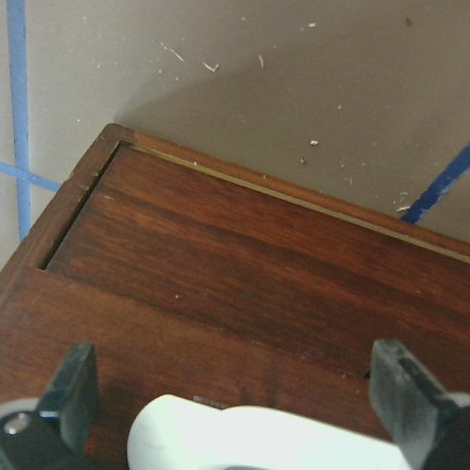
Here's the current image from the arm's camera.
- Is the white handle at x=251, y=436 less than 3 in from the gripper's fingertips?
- Yep.
